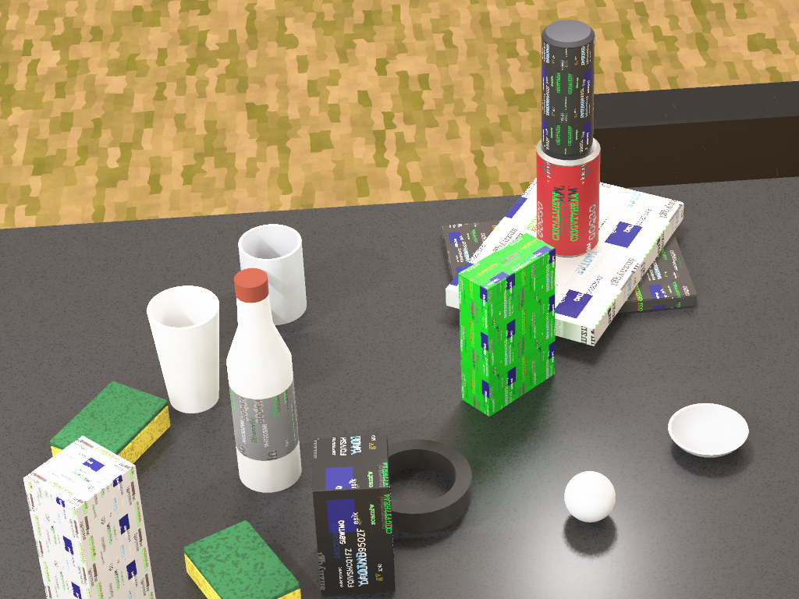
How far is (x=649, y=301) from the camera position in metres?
2.207

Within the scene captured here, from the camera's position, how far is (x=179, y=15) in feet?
14.467

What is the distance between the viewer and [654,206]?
7.552 ft

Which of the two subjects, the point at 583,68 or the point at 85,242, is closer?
the point at 583,68

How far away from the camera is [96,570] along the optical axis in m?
1.738

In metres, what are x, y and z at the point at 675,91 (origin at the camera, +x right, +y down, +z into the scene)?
(0.482, -0.363, 3.694)

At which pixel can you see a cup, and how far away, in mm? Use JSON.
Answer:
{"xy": [187, 345], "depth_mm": 2047}

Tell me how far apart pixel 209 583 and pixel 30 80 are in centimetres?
251.2

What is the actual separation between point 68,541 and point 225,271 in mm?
625

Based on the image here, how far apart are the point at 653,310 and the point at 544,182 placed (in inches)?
7.02

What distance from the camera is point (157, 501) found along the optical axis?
2.005 meters

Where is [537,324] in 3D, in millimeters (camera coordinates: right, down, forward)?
(136, 25, 2075)

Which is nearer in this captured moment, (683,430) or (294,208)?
(683,430)

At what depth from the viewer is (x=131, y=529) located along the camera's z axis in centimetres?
175.5

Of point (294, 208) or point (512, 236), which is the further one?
point (294, 208)

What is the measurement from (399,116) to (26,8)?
0.923 meters

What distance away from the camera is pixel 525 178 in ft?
12.690

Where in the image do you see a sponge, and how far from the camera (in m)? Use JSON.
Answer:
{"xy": [118, 422], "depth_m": 2.049}

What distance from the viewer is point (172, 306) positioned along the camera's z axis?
2.092 metres
